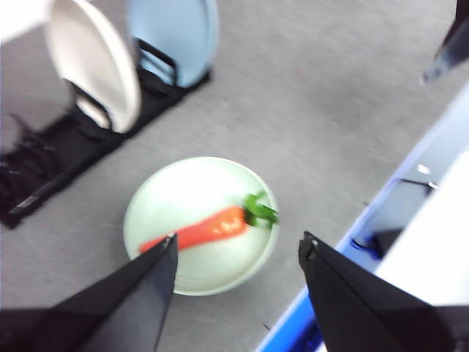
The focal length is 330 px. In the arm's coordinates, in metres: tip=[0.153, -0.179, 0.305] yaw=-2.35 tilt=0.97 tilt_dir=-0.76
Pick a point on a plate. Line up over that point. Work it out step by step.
Plate: pixel (189, 190)
Where the gripper would land: below the picture
Offset right in the picture ≈ -0.084 m
Offset up in the picture ≈ 0.214 m
Picture right, in the arm's axes = (cos(yaw), sin(yaw)) = (cos(-2.35), sin(-2.35)) = (-0.703, -0.711)
Picture up, in the arm's axes = (-sin(yaw), cos(yaw)) = (0.711, -0.703)
Move = offset right · picture right + offset up · picture up = -0.084 · (-0.703, -0.711) + 0.214 · (0.711, -0.703) = (0.211, -0.091) m
New position = tip + move = (0.153, -0.179) + (0.211, -0.091) = (0.364, -0.270) m
Length of the move = √(0.211² + (-0.091)²) = 0.230 m
Already lined up (within 0.02 m)? 0.230 ≥ 0.02, so no
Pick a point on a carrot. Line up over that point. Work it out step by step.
Carrot: pixel (229, 223)
Where the gripper would land: below the picture
Offset right in the picture ≈ -0.024 m
Offset up in the picture ≈ 0.156 m
Picture right, in the arm's axes = (cos(yaw), sin(yaw)) = (cos(-2.35), sin(-2.35)) = (-0.703, -0.711)
Picture up, in the arm's axes = (-sin(yaw), cos(yaw)) = (0.711, -0.703)
Move = offset right · picture right + offset up · picture up = -0.024 · (-0.703, -0.711) + 0.156 · (0.711, -0.703) = (0.128, -0.093) m
New position = tip + move = (0.153, -0.179) + (0.128, -0.093) = (0.281, -0.272) m
Length of the move = √(0.128² + (-0.093)²) = 0.158 m
Already lined up (within 0.02 m)? 0.158 ≥ 0.02, so no
